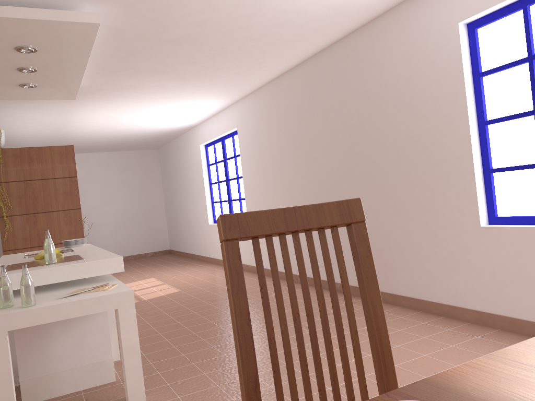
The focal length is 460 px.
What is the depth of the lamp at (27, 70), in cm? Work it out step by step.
Edges: (17, 69), (37, 69)
Real size ≈ 16.3 cm
Apparent size = 37 - 17 = 20 px
Distance = focal length × real size / apparent size = 460 × 16.3 / 20 = 374.9 cm
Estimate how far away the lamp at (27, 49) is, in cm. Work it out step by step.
Edges: (15, 49), (37, 49)
Real size ≈ 15.9 cm
Apparent size = 37 - 15 = 22 px
Distance = focal length × real size / apparent size = 460 × 15.9 / 22 = 332.5 cm
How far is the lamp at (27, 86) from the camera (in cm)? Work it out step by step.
Edges: (19, 85), (36, 85)
Real size ≈ 16.5 cm
Apparent size = 36 - 19 = 17 px
Distance = focal length × real size / apparent size = 460 × 16.5 / 17 = 446.5 cm
